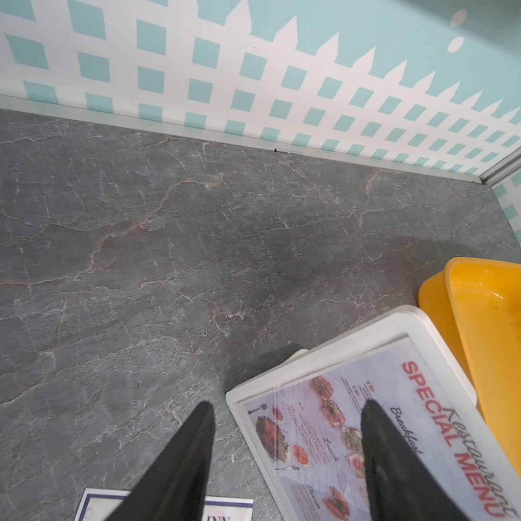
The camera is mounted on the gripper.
lateral offset of the menu at (303, 418) from the gripper fingers (inches)? For the menu at (303, 418): 0.5 inches to the right.
How far past the fingertips, in the pointing direction, is the menu at (303, 418) (inches)? 3.1 inches more.
